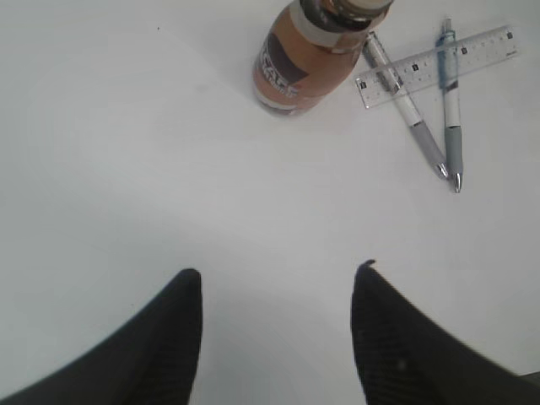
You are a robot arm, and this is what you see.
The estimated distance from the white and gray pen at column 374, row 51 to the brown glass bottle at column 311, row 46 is 5 in.
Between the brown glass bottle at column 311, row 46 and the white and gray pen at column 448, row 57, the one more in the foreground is the brown glass bottle.
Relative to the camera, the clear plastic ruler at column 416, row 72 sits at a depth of 14 in.
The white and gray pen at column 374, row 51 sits 14 in from the camera.
